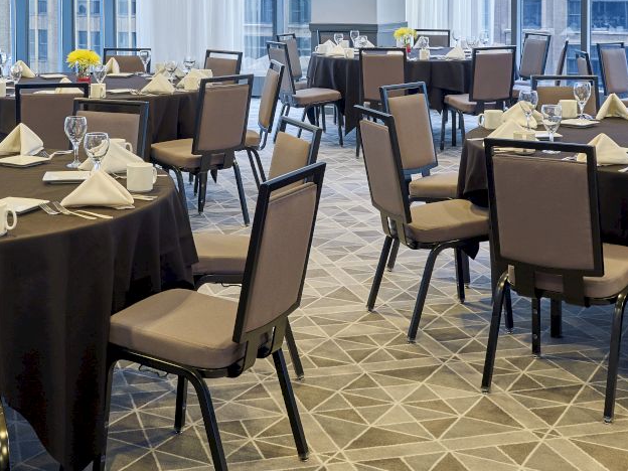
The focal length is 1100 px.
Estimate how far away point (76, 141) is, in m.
4.51
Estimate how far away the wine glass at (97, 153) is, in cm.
416.8
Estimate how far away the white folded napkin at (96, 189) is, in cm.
373.8
